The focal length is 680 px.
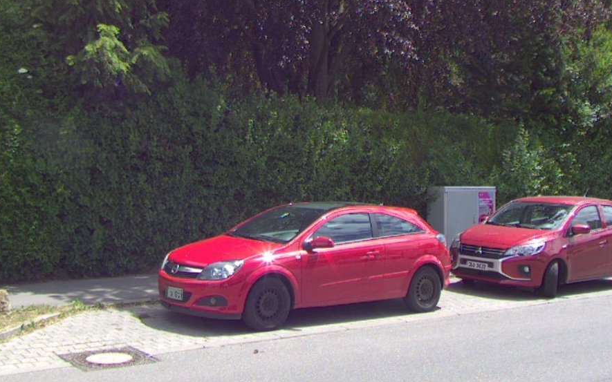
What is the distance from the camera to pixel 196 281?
7654 mm

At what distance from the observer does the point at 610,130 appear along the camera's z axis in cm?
2125

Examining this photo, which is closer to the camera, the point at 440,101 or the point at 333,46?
the point at 333,46

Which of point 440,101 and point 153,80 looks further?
point 440,101

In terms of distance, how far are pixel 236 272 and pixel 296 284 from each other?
84 cm

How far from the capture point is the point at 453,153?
16851mm

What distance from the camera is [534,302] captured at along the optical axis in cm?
1027

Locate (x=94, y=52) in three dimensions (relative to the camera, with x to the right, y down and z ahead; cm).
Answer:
(-318, -201, 987)

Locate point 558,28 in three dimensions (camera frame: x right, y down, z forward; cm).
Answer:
(722, -458, 2121)

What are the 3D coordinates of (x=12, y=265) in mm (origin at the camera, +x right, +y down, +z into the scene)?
(-4530, 1117, 9980)

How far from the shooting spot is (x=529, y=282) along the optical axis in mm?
11916

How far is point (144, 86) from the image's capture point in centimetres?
1170

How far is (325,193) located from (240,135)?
2.25 metres

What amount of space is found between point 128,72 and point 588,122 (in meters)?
13.9

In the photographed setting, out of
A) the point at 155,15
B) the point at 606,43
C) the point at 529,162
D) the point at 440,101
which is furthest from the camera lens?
the point at 606,43

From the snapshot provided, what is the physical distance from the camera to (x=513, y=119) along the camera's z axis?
773 inches

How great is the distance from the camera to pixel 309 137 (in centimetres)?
1383

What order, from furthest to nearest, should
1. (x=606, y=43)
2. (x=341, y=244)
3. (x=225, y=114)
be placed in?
(x=606, y=43) > (x=225, y=114) > (x=341, y=244)

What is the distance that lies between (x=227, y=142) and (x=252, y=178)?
0.87 meters

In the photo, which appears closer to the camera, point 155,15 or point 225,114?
point 155,15

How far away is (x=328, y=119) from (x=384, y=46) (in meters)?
2.29

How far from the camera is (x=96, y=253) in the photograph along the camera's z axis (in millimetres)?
10908

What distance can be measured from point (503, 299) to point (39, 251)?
22.9 feet
